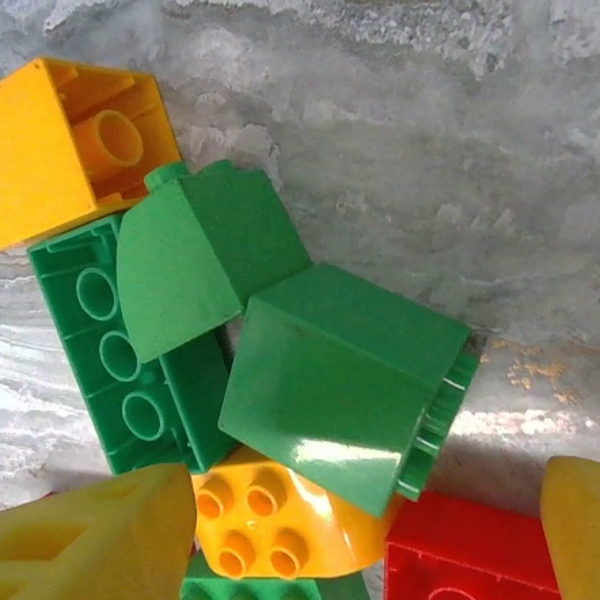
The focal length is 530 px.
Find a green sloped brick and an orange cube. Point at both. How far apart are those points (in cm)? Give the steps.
Green sloped brick: pixel (207, 258), depth ≈ 10.0 cm
Orange cube: pixel (56, 150), depth ≈ 10.8 cm
Difference in the image plane ≈ 4.0 cm
Depth difference = 10.8 − 10.0 = 0.8 cm
Total distance = √(difference in the image plane² + depth difference²) = √(4.0² + 0.8²) = 4.1 cm
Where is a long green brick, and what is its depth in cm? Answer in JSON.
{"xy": [130, 372], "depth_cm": 13.0}
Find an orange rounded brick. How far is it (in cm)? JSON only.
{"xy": [268, 520], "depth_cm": 12.8}
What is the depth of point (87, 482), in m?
0.181
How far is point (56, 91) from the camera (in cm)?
10.5
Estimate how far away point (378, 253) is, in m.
0.121
